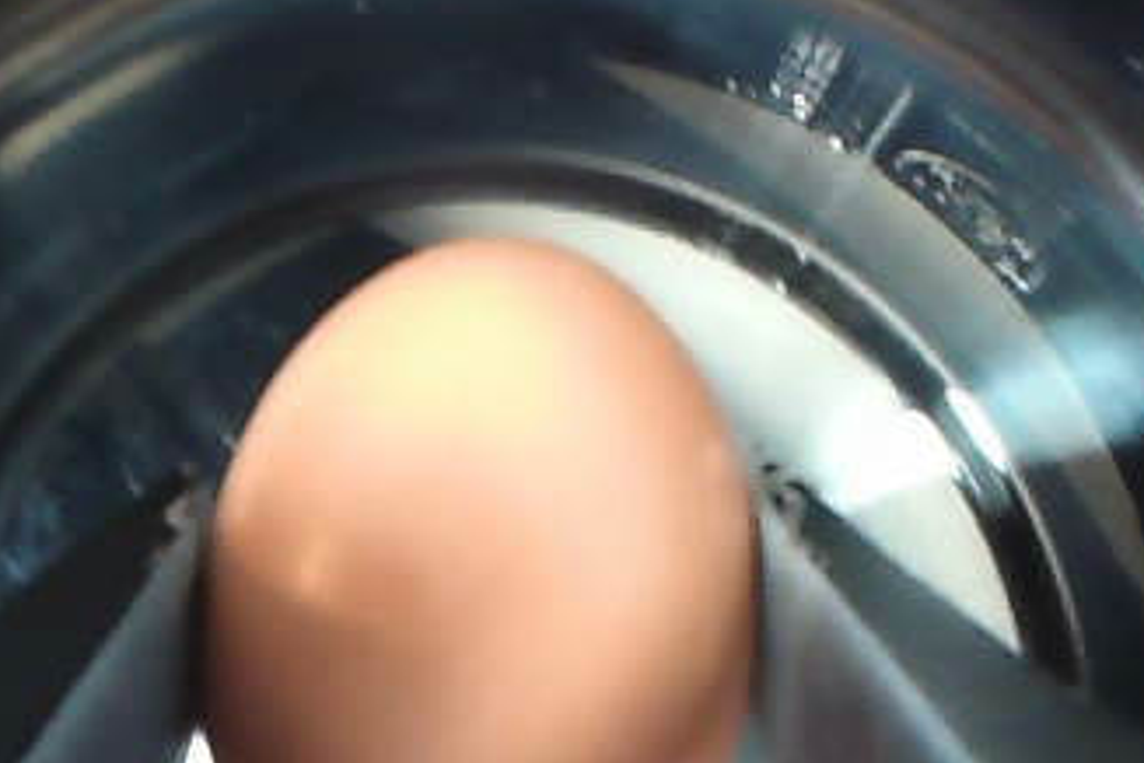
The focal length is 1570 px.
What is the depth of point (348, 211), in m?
0.174
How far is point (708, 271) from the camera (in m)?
0.179
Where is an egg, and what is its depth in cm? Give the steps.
Pixel: (481, 561)
Endpoints: (204, 619), (753, 619)
Apparent span = 753 - 204 = 549 px
Physical span ~ 4.2 cm
Depth = focal length * physical span / apparent span = 1570 * 4.2 / 549 = 12.0 cm
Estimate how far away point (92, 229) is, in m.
0.165
